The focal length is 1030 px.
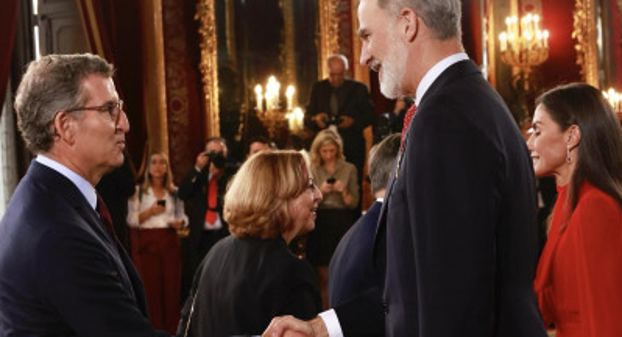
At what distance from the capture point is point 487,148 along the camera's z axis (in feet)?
6.25

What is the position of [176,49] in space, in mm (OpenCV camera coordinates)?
(-1136, -1011, 8759)

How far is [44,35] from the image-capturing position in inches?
339

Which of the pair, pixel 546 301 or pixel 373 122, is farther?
pixel 373 122

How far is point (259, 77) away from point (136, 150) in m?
1.63

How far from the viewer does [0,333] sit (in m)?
2.31

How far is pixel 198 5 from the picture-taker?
8.83 m

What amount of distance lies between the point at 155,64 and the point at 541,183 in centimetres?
380

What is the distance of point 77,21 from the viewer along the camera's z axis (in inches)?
332

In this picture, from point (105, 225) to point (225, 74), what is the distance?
6.72 m

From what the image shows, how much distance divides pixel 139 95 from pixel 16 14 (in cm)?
124

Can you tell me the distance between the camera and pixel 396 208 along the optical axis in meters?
2.00

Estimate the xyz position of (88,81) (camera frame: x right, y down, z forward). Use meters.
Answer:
(-0.50, -0.20, 2.34)

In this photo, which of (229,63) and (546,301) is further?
(229,63)

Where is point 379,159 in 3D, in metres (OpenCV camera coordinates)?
(0.24, -0.03, 3.56)

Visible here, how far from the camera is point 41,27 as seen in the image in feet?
28.3

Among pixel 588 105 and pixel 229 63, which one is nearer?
pixel 588 105

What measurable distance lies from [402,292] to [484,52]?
33.9 feet

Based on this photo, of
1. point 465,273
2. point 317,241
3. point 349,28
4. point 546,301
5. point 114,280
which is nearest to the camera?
point 465,273

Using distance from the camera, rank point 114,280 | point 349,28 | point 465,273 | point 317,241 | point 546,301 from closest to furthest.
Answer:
point 465,273
point 114,280
point 546,301
point 317,241
point 349,28

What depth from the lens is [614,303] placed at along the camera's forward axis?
2.46 m

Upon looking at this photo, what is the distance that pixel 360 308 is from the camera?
277 centimetres

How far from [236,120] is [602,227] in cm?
672
